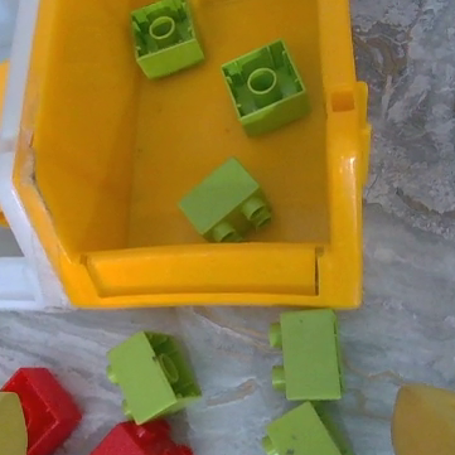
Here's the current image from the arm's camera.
### To set a block down between the green square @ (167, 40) and the green brick @ (267, 88) in the image, which side of the green brick @ (267, 88) should it go on, right or left?
left

### With the camera looking straight north, which compass direction, west or east, leads from the green brick @ (267, 88) toward the green square?
west

### Drag the orange-yellow bin @ (116, 144) horizontally toward the nearest side edge of the frame. Which of its sides is at the front, left or right?
left

